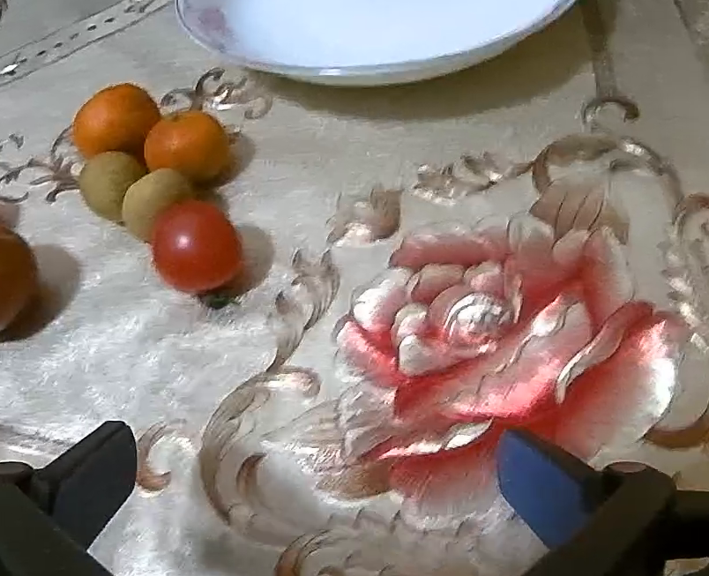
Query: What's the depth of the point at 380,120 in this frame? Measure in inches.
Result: approx. 9.4 in
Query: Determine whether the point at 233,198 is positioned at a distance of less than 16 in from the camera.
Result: yes
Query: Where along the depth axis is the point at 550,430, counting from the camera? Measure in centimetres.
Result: approx. 16.6 cm
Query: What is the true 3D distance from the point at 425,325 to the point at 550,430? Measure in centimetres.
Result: approx. 4.8 cm
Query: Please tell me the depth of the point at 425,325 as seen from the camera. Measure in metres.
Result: approx. 0.190 m
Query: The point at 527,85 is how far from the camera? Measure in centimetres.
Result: approx. 23.7 cm
